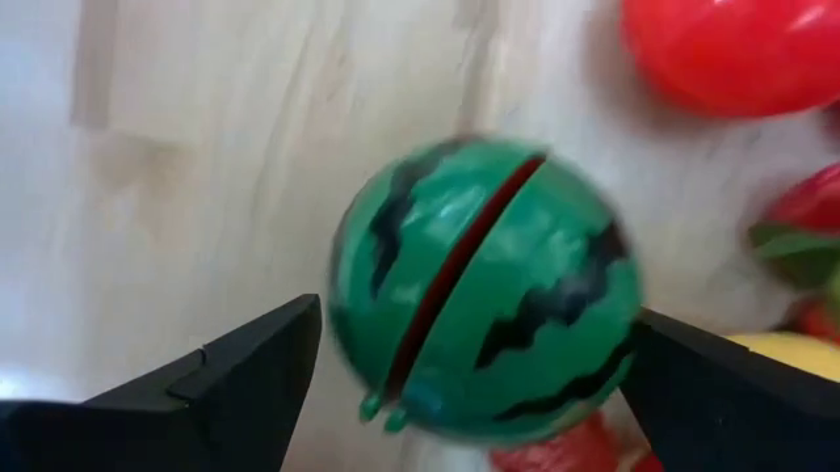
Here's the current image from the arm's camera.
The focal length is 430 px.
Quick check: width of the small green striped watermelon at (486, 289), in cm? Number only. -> 5.7
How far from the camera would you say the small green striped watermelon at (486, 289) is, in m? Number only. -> 0.068
